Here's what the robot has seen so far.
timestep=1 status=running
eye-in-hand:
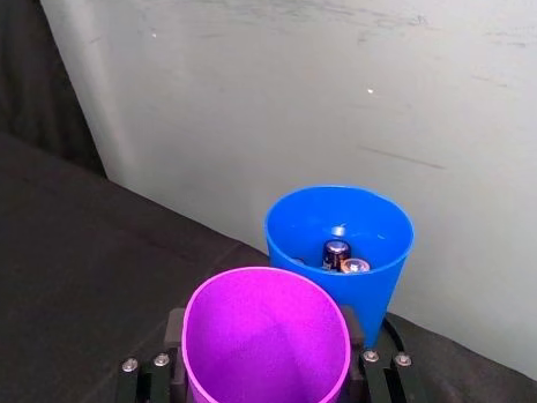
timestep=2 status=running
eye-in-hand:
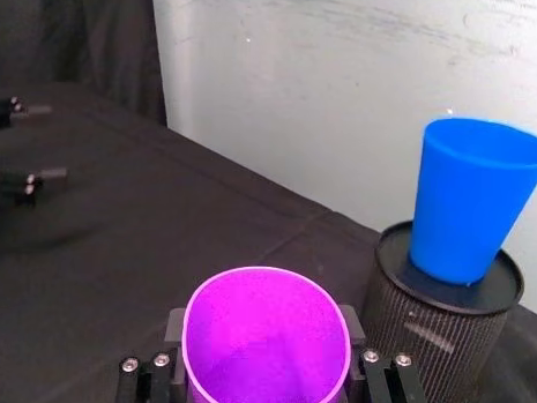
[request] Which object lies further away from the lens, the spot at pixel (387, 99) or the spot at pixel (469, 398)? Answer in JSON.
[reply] {"result": "spot at pixel (387, 99)"}
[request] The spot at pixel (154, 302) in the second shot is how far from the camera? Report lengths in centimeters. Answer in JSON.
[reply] {"result_cm": 36.9}
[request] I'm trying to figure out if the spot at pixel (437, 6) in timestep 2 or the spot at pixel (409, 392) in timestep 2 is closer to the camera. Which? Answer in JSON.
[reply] {"result": "spot at pixel (409, 392) in timestep 2"}
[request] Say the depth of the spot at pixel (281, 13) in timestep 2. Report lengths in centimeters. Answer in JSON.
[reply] {"result_cm": 79.9}
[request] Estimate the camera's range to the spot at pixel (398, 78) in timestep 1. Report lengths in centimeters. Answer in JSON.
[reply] {"result_cm": 58.3}
